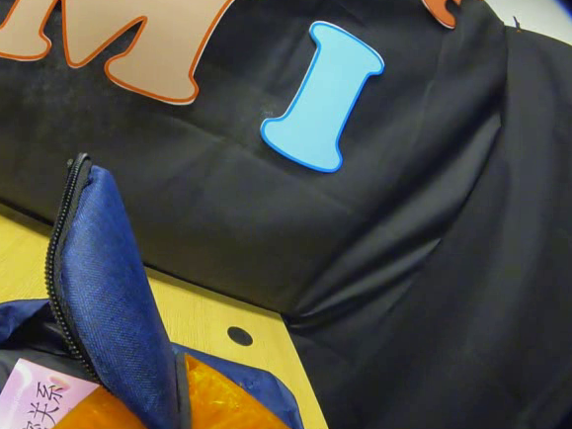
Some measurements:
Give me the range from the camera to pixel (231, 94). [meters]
Approximately 0.486 m
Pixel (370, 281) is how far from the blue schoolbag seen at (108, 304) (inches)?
Approximately 28.6 in
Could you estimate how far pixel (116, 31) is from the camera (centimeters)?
Approximately 36.3 cm
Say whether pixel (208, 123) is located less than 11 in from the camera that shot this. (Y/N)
N
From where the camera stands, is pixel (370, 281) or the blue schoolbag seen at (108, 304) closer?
The blue schoolbag seen at (108, 304)
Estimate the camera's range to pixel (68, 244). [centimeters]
Approximately 8.7 cm
